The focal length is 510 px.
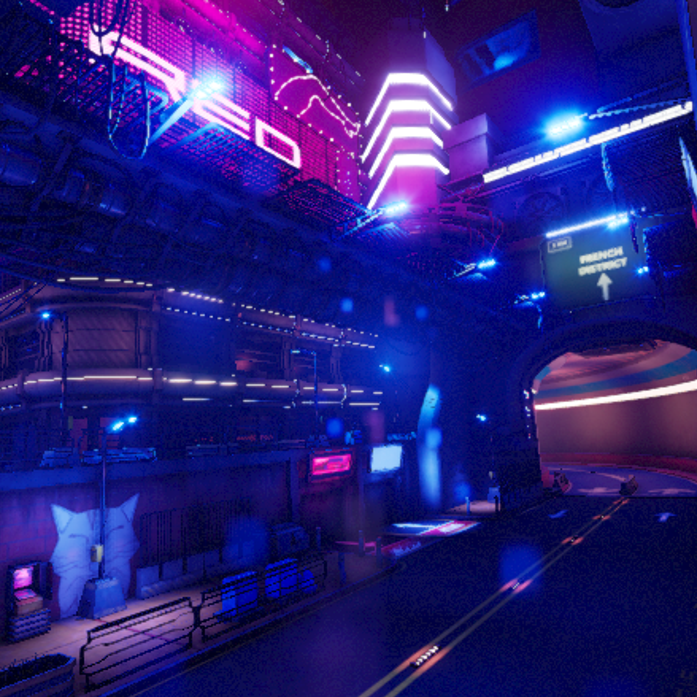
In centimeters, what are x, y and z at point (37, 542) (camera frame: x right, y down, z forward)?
(-953, 600, 1627)

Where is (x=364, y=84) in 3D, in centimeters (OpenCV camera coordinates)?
(161, -2350, 4608)

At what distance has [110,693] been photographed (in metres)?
11.0

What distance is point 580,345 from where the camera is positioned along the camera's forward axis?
125 ft

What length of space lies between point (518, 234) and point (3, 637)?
37847mm

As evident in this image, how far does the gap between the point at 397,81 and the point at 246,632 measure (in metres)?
44.5

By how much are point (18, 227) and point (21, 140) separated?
6.43ft

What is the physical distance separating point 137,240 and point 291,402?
19.6 metres

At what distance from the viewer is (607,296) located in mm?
32279

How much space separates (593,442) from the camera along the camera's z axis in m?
64.4

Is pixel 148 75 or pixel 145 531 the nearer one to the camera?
pixel 145 531

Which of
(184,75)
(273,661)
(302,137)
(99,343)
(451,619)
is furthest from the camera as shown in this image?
(302,137)

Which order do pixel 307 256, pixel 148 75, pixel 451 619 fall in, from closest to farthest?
pixel 451 619 < pixel 307 256 < pixel 148 75

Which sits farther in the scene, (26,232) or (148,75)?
(148,75)

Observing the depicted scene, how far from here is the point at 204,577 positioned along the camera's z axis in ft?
65.3

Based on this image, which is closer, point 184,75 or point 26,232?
point 26,232

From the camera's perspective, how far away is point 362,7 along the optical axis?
5631 cm

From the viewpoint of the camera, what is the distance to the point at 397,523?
99.5 feet

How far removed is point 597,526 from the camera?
25.0 metres

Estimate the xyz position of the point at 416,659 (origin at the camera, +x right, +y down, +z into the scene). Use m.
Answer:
(1.64, 7.33, 11.66)

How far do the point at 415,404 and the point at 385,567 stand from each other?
20.7m

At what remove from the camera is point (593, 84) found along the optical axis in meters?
43.8

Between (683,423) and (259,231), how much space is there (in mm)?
47860
